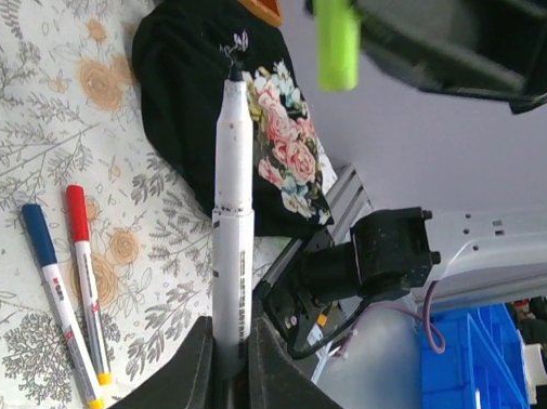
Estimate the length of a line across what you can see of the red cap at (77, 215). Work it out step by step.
Physical span ≈ 4.1 cm
Edge pixels: (74, 185), (81, 240)
Apparent span = √((81 - 74)² + (240 - 185)²) = 55 px
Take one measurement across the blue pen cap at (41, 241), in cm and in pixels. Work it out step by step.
Physical span ≈ 4.1 cm
Edge pixels: (29, 205), (49, 265)
Apparent span = √((49 - 29)² + (265 - 205)²) = 63 px
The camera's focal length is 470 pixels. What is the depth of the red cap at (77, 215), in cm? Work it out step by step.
Depth = focal length · physical span / apparent span = 470 · 4.1 / 55 = 35.0 cm
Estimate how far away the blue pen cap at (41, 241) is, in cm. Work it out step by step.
Depth = focal length · physical span / apparent span = 470 · 4.1 / 63 = 30.6 cm
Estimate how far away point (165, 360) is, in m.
0.366
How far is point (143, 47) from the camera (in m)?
0.424
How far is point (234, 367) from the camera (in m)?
0.118
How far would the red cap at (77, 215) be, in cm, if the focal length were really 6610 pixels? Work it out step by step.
Depth = focal length · physical span / apparent span = 6610 · 4.1 / 55 = 492.7 cm
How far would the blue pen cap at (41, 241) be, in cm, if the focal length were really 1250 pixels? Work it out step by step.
Depth = focal length · physical span / apparent span = 1250 · 4.1 / 63 = 81.3 cm
